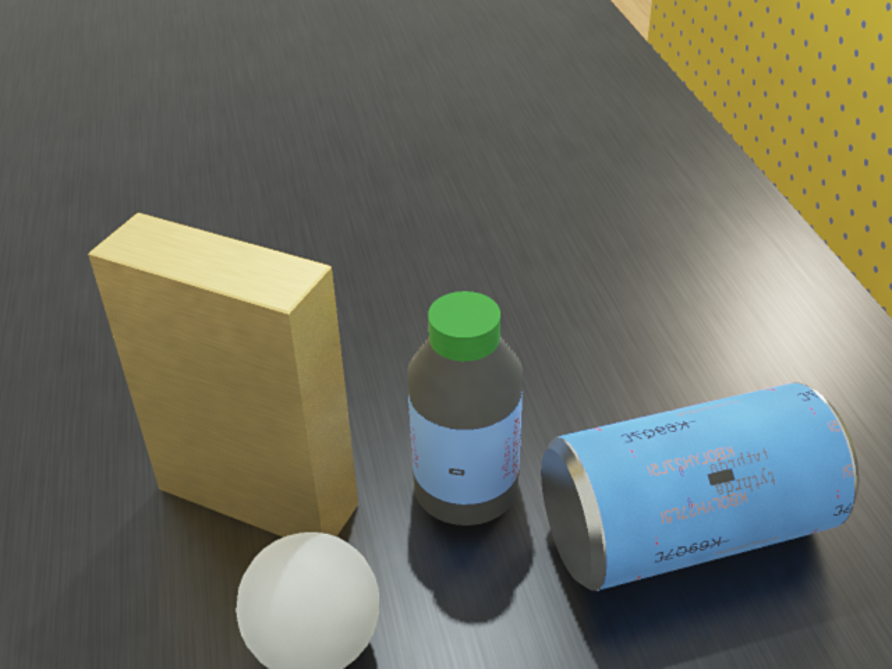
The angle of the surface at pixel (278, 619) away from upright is 41°.
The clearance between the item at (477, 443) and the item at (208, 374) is 2.7 centimetres.
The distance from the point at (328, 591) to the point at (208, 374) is 10.1 centimetres.
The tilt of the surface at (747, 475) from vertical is 49°.
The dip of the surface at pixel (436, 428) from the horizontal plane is 90°.
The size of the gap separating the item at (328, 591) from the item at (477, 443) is 5.5 centimetres.
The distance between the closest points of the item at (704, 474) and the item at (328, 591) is 8.4 centimetres.
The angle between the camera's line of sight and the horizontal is 41°.
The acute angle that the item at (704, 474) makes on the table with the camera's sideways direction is 16°.
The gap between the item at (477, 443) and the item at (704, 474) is 1.3 centimetres.
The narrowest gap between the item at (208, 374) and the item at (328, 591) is 1.8 centimetres.
